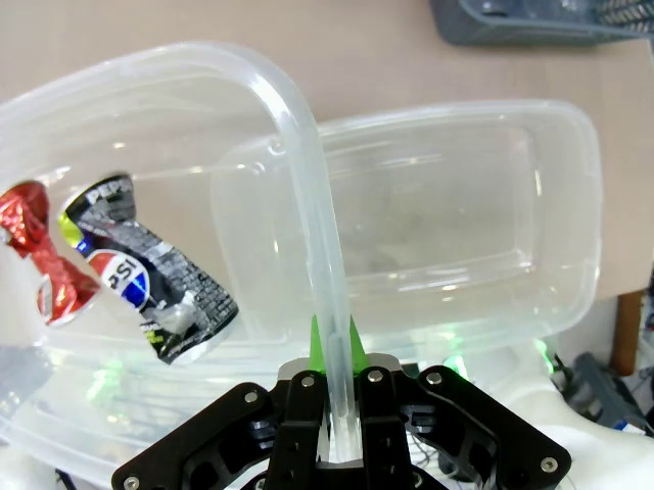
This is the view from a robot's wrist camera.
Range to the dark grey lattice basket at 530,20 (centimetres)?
20.0

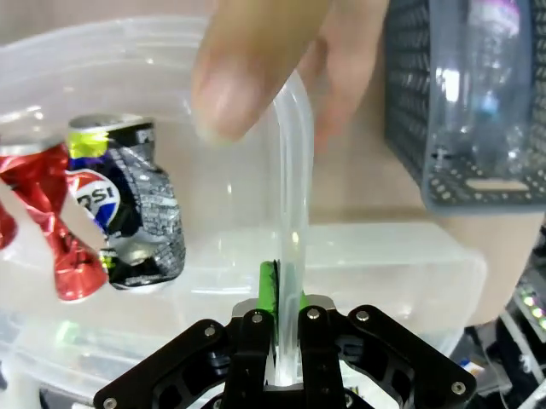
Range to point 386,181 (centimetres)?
32.9

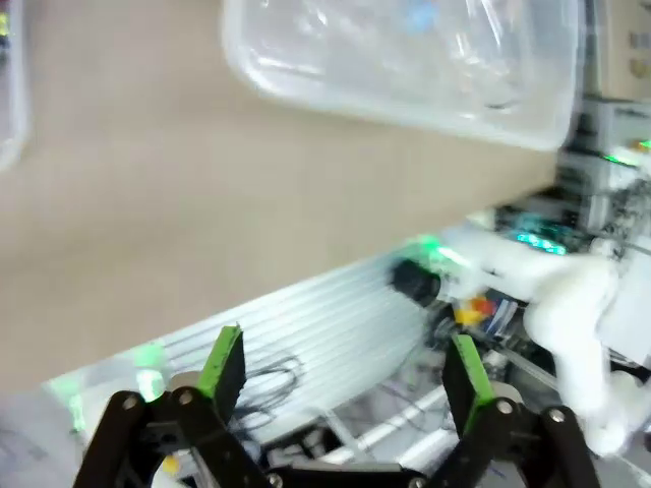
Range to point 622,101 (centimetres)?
131.3

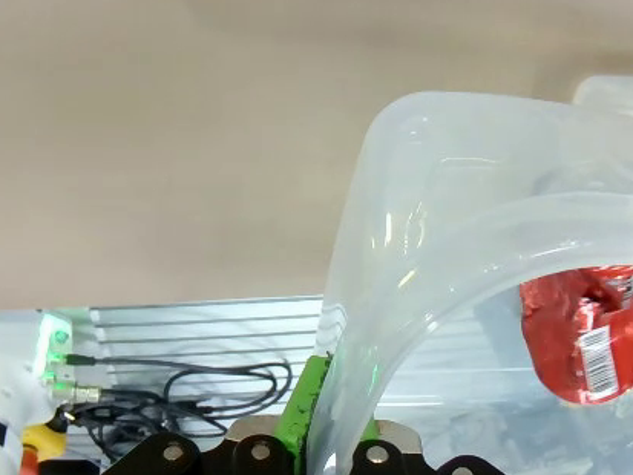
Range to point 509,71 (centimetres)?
35.6

